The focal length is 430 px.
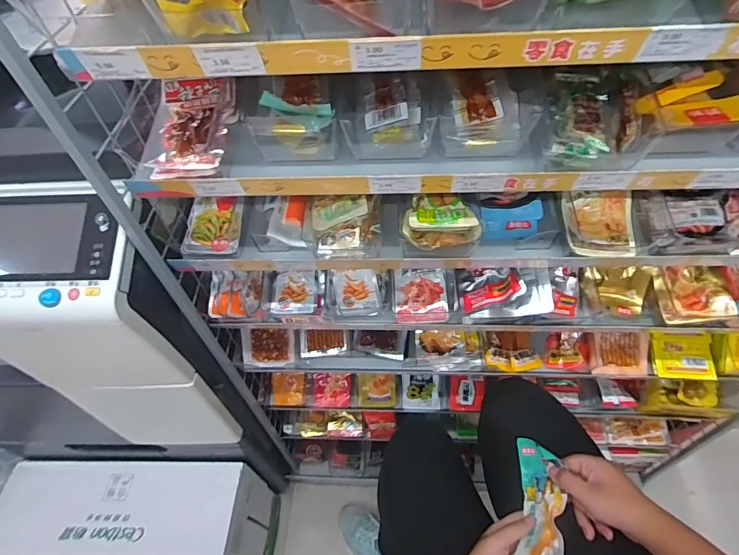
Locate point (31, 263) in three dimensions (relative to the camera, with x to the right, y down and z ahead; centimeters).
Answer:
(-46.4, -1.9, 58.2)

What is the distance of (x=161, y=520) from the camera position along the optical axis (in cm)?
89.0

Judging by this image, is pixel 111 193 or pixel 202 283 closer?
pixel 111 193

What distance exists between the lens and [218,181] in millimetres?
438

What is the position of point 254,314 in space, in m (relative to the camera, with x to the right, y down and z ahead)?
(-0.171, 0.055, 0.629)

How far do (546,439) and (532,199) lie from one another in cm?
42.6

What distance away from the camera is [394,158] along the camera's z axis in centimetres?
44.7

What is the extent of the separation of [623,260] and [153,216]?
0.571 meters

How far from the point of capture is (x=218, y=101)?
1.535 ft

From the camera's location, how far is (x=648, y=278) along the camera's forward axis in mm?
619

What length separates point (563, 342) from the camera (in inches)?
29.19

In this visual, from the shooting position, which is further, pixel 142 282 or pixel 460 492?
pixel 460 492

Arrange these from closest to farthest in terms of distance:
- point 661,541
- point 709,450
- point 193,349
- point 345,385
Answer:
point 661,541, point 193,349, point 345,385, point 709,450

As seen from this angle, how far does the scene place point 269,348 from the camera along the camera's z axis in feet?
2.515

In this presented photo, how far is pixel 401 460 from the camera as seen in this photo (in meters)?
0.834

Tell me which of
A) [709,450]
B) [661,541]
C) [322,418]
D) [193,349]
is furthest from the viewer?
[709,450]

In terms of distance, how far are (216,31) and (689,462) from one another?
5.267ft

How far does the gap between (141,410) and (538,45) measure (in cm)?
92.9

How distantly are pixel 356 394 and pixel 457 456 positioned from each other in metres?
0.236

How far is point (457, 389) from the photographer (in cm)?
87.9

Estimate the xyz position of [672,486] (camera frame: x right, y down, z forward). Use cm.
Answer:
(87.4, 60.2, 122.7)

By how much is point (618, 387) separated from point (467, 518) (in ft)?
1.307

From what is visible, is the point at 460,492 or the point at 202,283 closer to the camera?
the point at 202,283
